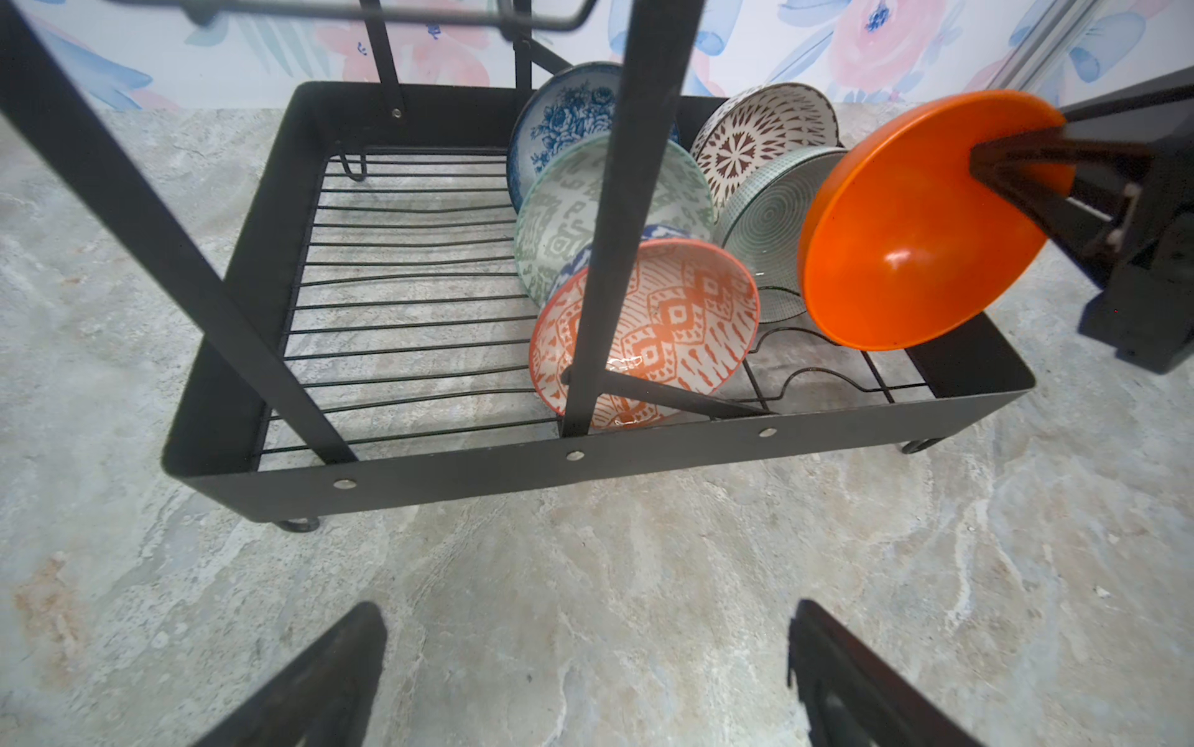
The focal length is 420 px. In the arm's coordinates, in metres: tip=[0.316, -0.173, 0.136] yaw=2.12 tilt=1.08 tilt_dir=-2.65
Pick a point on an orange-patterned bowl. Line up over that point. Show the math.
Orange-patterned bowl: at (690, 307)
Where the gripper would land: (554, 661)
Offset right in the picture ~ 0.070 m
Offset up in the picture ~ 0.161 m
Picture right, in the arm's axes = (cos(yaw), sin(yaw)) = (cos(2.12), sin(2.12)) = (-0.522, 0.853)
Picture up, in the arm's axes = (-sin(yaw), cos(yaw)) = (-0.853, -0.522)
Move = offset right * picture right + offset up * picture up = 0.070 * (-0.522, 0.853) + 0.161 * (-0.853, -0.522) = (-0.174, -0.024) m
New position = tip + move = (0.316, -0.173) + (-0.174, -0.024) = (0.142, -0.197) m
Length of the move = sqrt((-0.174)**2 + (-0.024)**2) = 0.176 m
Lined up before moving (within 0.02 m)? 0.176 >= 0.02, so no
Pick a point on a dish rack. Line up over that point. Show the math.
Dish rack: at (358, 398)
Where the gripper would land: (554, 661)
Offset right in the picture ~ -0.123 m
Offset up in the picture ~ 0.125 m
Picture right, in the arm's axes = (cos(yaw), sin(yaw)) = (cos(2.12), sin(2.12)) = (-0.522, 0.853)
Picture up, in the arm's axes = (-sin(yaw), cos(yaw)) = (-0.853, -0.522)
Move = offset right * picture right + offset up * picture up = -0.123 * (-0.522, 0.853) + 0.125 * (-0.853, -0.522) = (-0.042, -0.170) m
New position = tip + move = (0.316, -0.173) + (-0.042, -0.170) = (0.274, -0.343) m
Length of the move = sqrt((-0.042)**2 + (-0.170)**2) = 0.175 m
Lined up before moving (within 0.02 m)? 0.175 >= 0.02, so no
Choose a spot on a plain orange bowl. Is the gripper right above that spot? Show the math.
Plain orange bowl: at (918, 244)
Where the gripper would land: (554, 661)
Offset right in the picture ~ 0.190 m
Offset up in the picture ~ 0.179 m
Picture right, in the arm's axes = (cos(yaw), sin(yaw)) = (cos(2.12), sin(2.12)) = (-0.522, 0.853)
Picture up, in the arm's axes = (-sin(yaw), cos(yaw)) = (-0.853, -0.522)
Move = offset right * picture right + offset up * picture up = 0.190 * (-0.522, 0.853) + 0.179 * (-0.853, -0.522) = (-0.252, 0.069) m
New position = tip + move = (0.316, -0.173) + (-0.252, 0.069) = (0.064, -0.104) m
Length of the move = sqrt((-0.252)**2 + 0.069**2) = 0.261 m
Lined up (within 0.02 m)? 0.261 >= 0.02, so no
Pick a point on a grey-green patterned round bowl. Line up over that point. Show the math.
Grey-green patterned round bowl: at (557, 216)
Where the gripper would land: (554, 661)
Offset right in the picture ~ -0.010 m
Offset up in the picture ~ 0.224 m
Picture right, in the arm's axes = (cos(yaw), sin(yaw)) = (cos(2.12), sin(2.12)) = (-0.522, 0.853)
Picture up, in the arm's axes = (-sin(yaw), cos(yaw)) = (-0.853, -0.522)
Move = offset right * picture right + offset up * picture up = -0.010 * (-0.522, 0.853) + 0.224 * (-0.853, -0.522) = (-0.186, -0.125) m
New position = tip + move = (0.316, -0.173) + (-0.186, -0.125) = (0.130, -0.298) m
Length of the move = sqrt((-0.186)**2 + (-0.125)**2) = 0.224 m
Lined up before moving (within 0.02 m)? 0.224 >= 0.02, so no
